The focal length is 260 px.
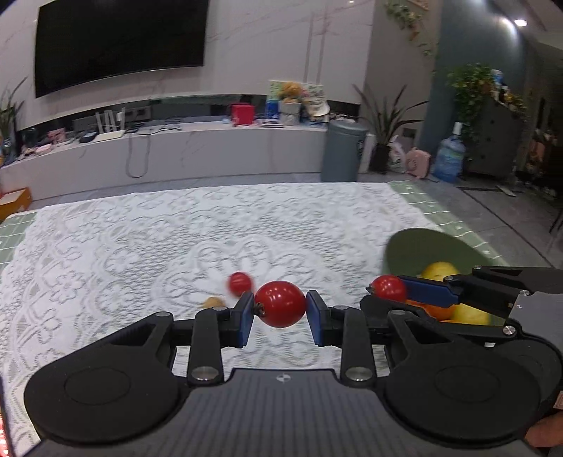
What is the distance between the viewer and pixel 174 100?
1456mm

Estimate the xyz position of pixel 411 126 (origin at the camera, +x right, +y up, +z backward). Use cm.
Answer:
(119.6, 100.8, -208.1)

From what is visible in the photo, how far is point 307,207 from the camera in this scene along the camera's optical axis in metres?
0.516

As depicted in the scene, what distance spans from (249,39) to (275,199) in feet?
4.688

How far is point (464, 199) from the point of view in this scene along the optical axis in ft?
5.861

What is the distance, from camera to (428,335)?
3.11 inches

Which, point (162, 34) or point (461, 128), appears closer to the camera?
point (162, 34)

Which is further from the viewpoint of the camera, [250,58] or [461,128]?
[461,128]

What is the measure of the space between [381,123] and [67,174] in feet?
7.394

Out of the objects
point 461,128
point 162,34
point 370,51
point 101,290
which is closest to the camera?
point 101,290

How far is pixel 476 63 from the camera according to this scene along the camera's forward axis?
1.706 meters

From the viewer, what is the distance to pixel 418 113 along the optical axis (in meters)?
1.970

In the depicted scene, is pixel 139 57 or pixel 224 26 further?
pixel 224 26

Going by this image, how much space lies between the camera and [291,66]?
1.512 m

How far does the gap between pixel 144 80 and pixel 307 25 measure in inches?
44.43

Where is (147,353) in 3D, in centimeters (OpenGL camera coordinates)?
(-4.0, -3.5, -6.4)

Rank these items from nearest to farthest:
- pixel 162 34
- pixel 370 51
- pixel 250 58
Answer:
pixel 162 34 < pixel 250 58 < pixel 370 51

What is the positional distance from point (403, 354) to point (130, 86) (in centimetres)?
182.9

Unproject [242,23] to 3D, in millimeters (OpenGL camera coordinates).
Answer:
(-249, 1327, -1241)

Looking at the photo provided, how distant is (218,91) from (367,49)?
3.790 feet

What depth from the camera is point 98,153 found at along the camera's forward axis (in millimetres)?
1215

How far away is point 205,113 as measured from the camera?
1.584 meters

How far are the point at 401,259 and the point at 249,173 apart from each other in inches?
55.20
